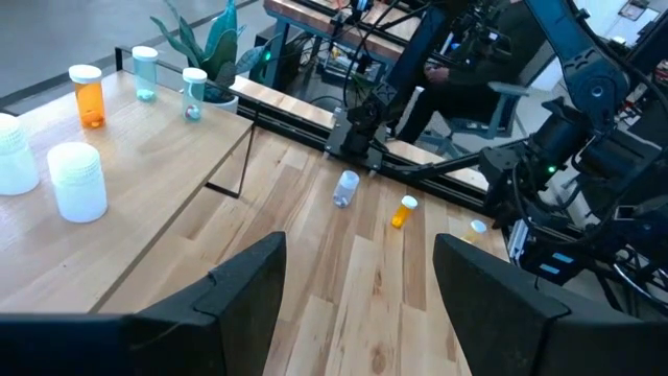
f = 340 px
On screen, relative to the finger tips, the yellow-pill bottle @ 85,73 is higher.
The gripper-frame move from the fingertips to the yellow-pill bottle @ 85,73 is 26 cm left, 5 cm up and 26 cm forward.
